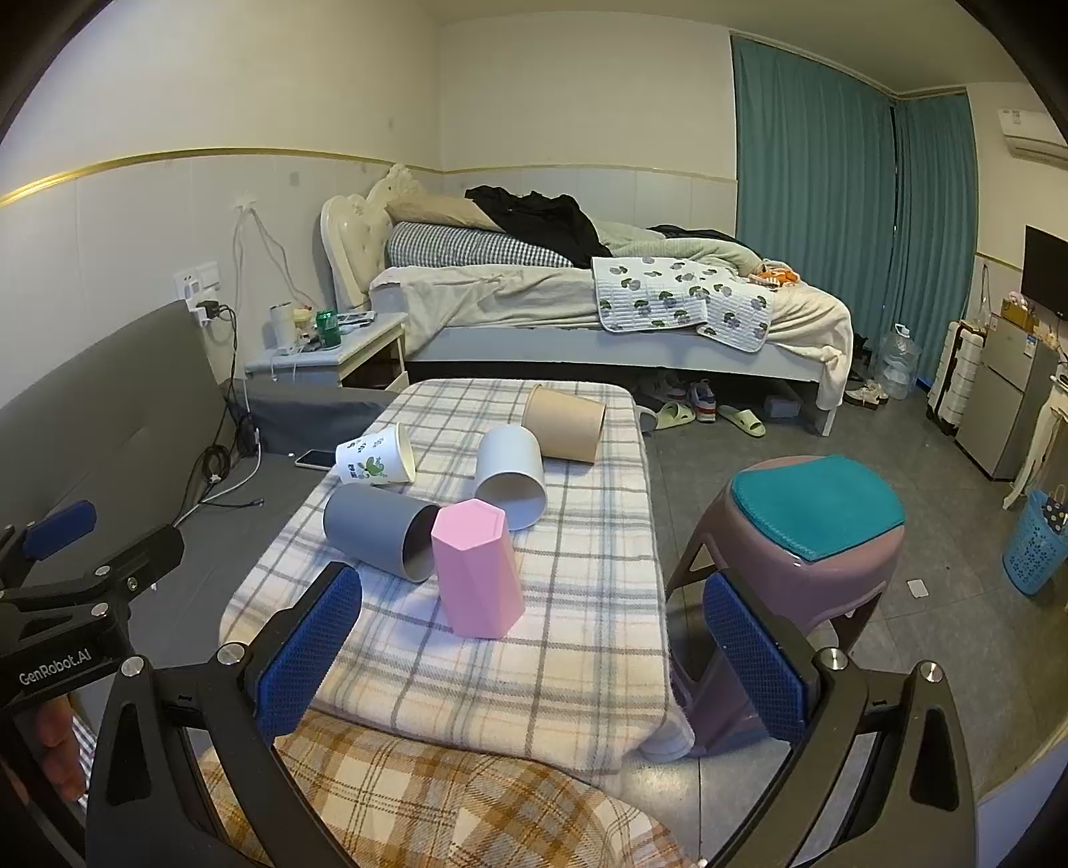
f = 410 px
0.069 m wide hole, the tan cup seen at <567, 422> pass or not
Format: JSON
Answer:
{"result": false}
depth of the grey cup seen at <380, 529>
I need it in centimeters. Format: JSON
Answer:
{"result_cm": 31.5}
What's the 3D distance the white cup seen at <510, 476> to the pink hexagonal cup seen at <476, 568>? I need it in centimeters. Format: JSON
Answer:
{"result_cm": 13.7}
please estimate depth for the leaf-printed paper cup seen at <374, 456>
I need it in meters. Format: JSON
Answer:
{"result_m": 0.428}
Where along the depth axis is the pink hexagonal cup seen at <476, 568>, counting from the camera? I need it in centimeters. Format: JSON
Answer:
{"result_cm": 25.8}
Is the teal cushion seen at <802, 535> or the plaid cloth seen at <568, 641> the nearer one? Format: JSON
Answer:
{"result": "plaid cloth"}
